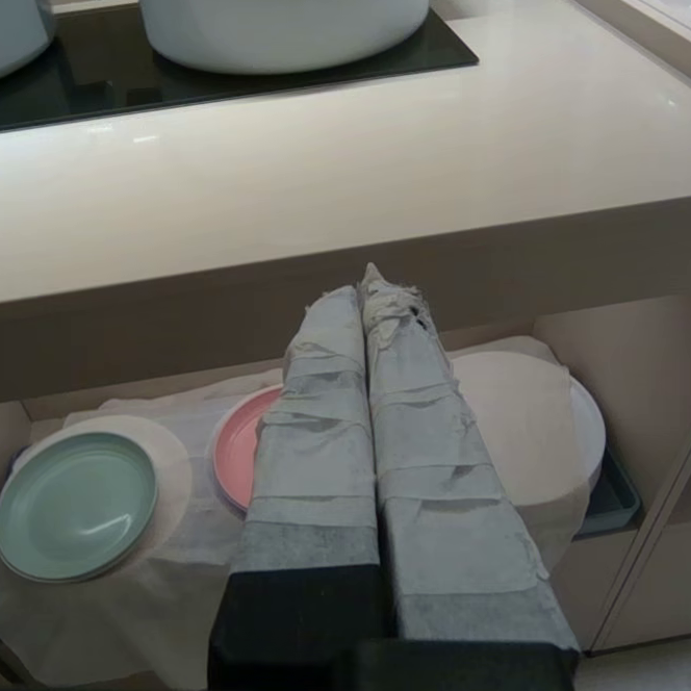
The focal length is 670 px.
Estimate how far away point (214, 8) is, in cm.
61.2
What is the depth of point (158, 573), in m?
0.744
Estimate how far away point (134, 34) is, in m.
0.784
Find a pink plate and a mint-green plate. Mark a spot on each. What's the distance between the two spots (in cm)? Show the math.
Pink plate: at (236, 432), depth ≈ 84.3 cm
Mint-green plate: at (79, 494), depth ≈ 80.0 cm
Offset in the image plane ≈ 19.8 cm
Depth offset = 84.3 - 80.0 = 4.3 cm
Total distance = sqrt(offset in the image plane^2 + depth offset^2) = sqrt(19.8^2 + 4.3^2) = 20.3 cm
